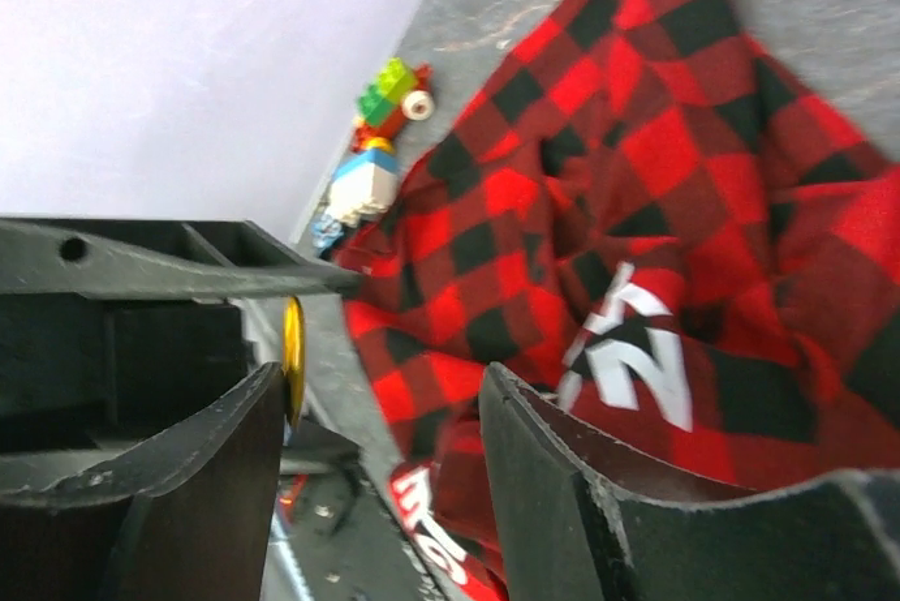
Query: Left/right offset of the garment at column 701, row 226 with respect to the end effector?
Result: 16.4 centimeters right
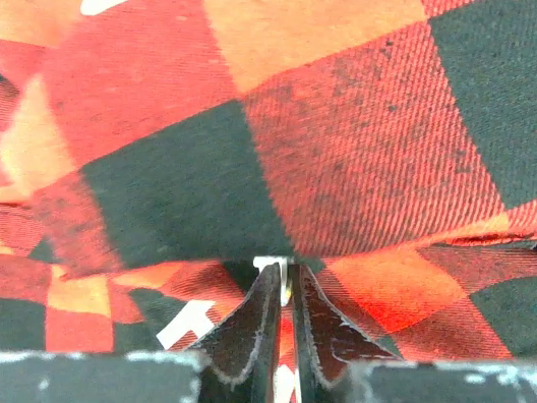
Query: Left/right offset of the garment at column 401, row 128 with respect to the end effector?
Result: 2.0 centimeters right
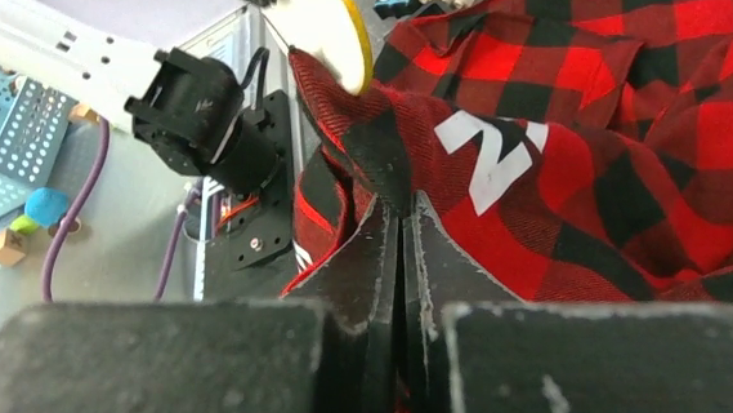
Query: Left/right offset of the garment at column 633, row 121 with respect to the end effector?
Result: 15.7 centimeters right
